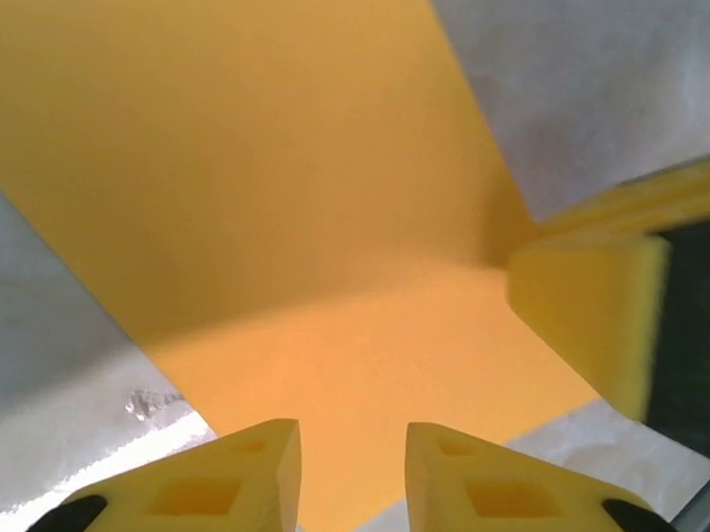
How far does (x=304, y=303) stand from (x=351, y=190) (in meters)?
0.033

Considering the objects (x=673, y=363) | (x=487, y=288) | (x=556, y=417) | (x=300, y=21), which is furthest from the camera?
(x=556, y=417)

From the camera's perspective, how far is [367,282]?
148mm

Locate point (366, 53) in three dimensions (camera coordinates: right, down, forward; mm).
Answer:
(3, -57, 136)

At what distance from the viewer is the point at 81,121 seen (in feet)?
0.346

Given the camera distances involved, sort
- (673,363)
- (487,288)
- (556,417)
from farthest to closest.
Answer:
(556,417), (487,288), (673,363)

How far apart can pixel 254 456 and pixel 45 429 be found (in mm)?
65

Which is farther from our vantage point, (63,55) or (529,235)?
(529,235)

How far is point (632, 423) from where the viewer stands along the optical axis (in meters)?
0.235

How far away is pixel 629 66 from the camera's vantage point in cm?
19.4

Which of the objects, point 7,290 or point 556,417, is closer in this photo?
point 7,290

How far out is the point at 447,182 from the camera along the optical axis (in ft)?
0.516

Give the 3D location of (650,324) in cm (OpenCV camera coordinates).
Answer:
(4.7, 0.9, 8.1)

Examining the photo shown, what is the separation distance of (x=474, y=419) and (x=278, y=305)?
88 millimetres

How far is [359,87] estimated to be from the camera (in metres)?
0.137

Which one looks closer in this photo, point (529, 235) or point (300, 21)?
point (300, 21)

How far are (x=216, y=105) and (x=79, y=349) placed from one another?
0.063 m

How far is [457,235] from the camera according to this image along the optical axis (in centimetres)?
16.3

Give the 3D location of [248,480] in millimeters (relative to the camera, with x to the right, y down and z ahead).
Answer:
(-14, 29, 70)

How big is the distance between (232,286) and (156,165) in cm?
3.4

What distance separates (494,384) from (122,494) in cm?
14.3

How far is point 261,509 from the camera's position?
63mm

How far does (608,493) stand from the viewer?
6.7 centimetres
